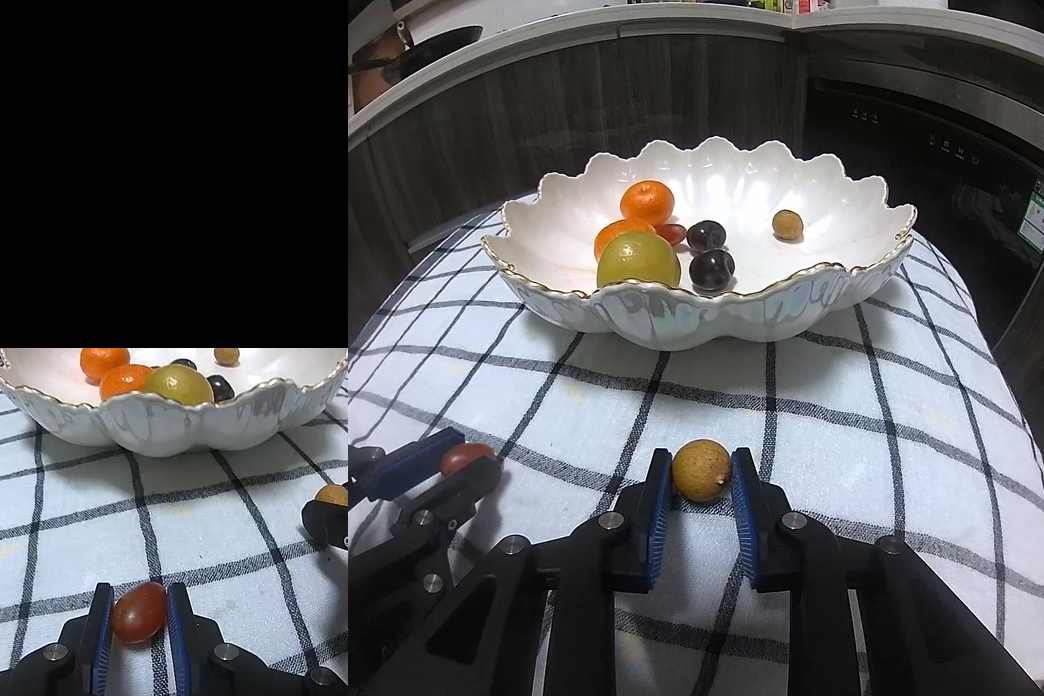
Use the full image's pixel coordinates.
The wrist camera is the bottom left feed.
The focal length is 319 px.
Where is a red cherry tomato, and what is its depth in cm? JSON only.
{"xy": [137, 613], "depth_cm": 11.3}
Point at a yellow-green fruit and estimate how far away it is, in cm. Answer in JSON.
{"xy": [178, 383], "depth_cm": 17.7}
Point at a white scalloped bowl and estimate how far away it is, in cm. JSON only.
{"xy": [174, 428], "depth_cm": 14.5}
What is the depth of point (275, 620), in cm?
12.3
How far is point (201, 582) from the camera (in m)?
0.14
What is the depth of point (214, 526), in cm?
16.3
